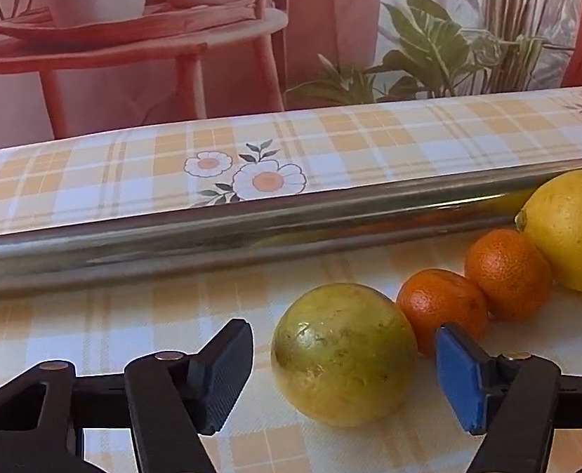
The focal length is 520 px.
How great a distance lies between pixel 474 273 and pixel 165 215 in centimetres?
12.7

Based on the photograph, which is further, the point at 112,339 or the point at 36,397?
the point at 112,339

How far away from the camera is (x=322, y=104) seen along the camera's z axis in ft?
2.181

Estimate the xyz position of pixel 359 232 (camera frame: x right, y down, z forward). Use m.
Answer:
(0.029, -0.002, 0.224)

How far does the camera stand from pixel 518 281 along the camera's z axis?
185 millimetres

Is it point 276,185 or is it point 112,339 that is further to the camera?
point 276,185

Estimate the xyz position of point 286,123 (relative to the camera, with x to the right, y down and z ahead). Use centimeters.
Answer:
(-0.3, -7.1, 32.8)

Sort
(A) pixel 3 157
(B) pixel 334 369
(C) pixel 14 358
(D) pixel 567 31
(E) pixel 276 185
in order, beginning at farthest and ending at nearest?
(D) pixel 567 31 → (A) pixel 3 157 → (E) pixel 276 185 → (C) pixel 14 358 → (B) pixel 334 369

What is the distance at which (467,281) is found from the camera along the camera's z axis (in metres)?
0.186

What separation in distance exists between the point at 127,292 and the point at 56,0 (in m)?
0.460

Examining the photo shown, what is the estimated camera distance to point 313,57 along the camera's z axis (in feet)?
2.048

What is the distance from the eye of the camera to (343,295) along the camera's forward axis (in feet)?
0.546

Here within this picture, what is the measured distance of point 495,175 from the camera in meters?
0.229

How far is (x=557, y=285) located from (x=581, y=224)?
0.040 meters

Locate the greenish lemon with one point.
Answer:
(342, 353)

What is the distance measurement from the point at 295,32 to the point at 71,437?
23.27 inches

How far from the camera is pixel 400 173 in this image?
283 millimetres

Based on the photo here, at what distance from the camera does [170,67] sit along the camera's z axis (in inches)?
23.40
